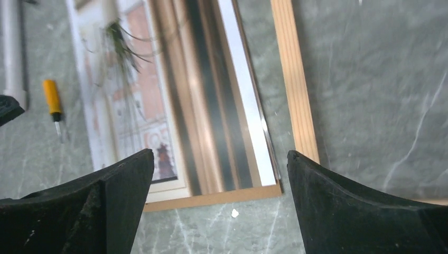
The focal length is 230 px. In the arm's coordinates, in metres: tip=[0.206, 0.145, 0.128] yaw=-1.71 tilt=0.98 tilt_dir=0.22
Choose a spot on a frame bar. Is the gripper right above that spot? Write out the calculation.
Frame bar: at (292, 79)
Where the gripper would land: (272, 144)
Offset right in the image ≈ 0.026 m
Offset up in the image ≈ 0.066 m
Image right, in the arm's axes = (cos(yaw), sin(yaw)) = (cos(-1.71), sin(-1.71)) = (-0.139, -0.990)
Image up, in the arm's axes = (-sin(yaw), cos(yaw)) = (0.990, -0.139)
Move = offset right × image right + offset up × image up = 0.026 × (-0.139, -0.990) + 0.066 × (0.990, -0.139) = (0.062, -0.035) m
Target = tip + move = (0.206, 0.145) + (0.062, -0.035) = (0.268, 0.110) m
Length of the move = √(0.062² + (-0.035)²) = 0.071 m
Lined up (within 0.02 m)? 0.071 ≥ 0.02, so no
